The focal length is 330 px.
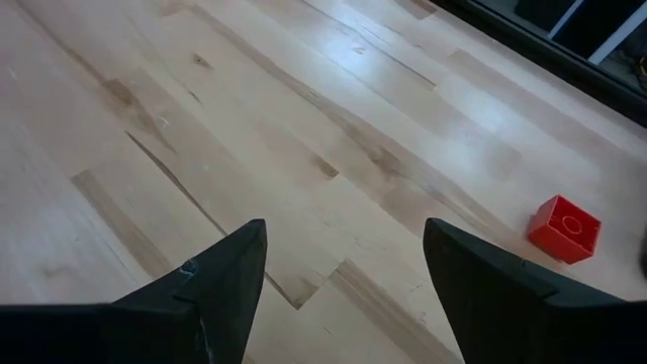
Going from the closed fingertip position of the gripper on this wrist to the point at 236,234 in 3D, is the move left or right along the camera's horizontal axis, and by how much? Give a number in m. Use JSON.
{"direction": "left", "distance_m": 0.034}

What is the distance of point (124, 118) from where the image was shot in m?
0.23

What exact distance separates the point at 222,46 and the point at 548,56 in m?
0.33

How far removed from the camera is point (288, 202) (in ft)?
0.71

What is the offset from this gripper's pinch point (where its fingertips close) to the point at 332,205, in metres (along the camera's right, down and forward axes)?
(-0.004, -0.001, 0.111)

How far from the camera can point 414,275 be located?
0.663ft

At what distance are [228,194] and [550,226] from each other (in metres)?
0.21

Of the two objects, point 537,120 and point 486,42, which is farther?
point 486,42

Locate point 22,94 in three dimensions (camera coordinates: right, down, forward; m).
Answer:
(-0.211, -0.060, 0.230)

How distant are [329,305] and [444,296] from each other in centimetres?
10.3

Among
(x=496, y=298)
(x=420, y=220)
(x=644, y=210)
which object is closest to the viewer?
(x=496, y=298)

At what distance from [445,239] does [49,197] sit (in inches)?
8.69

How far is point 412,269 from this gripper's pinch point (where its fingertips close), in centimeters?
11.2

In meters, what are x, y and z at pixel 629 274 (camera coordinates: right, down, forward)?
(0.213, 0.065, 0.226)

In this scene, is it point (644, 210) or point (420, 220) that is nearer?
point (420, 220)

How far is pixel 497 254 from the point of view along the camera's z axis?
0.08 m

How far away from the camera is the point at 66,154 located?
0.21 metres

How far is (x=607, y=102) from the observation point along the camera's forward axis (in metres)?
0.33

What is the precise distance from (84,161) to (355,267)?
0.18 m

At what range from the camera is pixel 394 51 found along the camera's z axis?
32.6 centimetres

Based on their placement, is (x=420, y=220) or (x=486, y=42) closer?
(x=420, y=220)

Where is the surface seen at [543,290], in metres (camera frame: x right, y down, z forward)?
(0.042, 0.021, 0.062)

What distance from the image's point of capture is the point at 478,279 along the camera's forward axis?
78mm

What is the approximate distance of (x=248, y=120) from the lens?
249mm

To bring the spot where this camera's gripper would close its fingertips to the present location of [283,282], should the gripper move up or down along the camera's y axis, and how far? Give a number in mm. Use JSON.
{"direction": "down", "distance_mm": 40}

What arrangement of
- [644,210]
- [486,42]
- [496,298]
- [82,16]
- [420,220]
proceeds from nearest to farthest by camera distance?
1. [496,298]
2. [420,220]
3. [644,210]
4. [82,16]
5. [486,42]

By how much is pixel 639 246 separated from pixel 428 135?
0.17m
